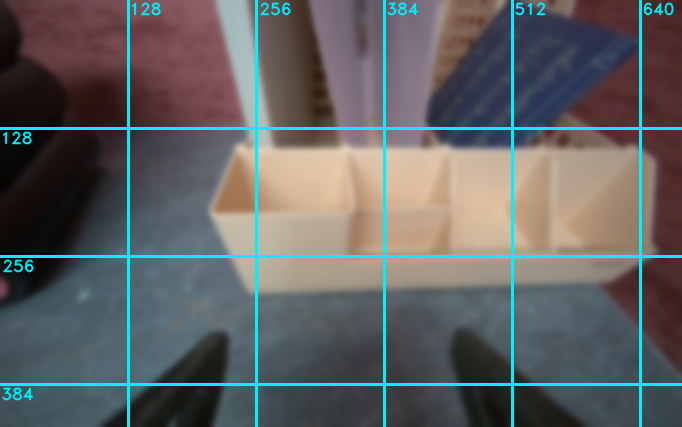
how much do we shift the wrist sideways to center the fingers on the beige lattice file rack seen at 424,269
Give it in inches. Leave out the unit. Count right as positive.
2.7

